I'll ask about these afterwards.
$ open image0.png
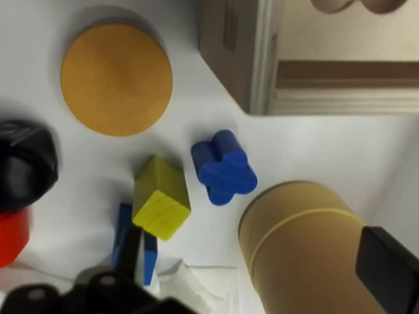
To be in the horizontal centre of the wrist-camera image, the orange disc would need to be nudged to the right.
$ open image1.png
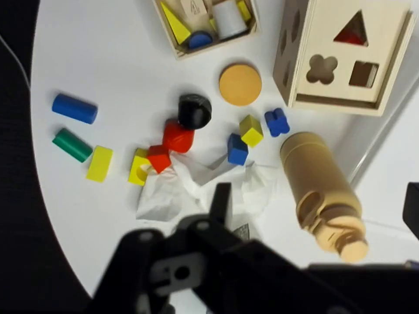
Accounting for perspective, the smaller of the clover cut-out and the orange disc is the clover cut-out.
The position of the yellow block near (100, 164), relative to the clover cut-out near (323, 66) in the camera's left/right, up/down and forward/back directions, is 375 millimetres to the left, 134 millimetres down and 159 millimetres forward.
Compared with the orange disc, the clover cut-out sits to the right in the photo.
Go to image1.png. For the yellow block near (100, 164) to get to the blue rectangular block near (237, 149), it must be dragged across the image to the right.
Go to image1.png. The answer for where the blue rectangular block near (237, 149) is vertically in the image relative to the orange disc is down.
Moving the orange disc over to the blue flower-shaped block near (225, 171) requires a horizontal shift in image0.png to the right.
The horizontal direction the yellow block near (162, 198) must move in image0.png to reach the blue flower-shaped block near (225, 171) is right.
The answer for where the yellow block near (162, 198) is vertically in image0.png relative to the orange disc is down.
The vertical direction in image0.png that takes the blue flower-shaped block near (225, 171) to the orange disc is up.
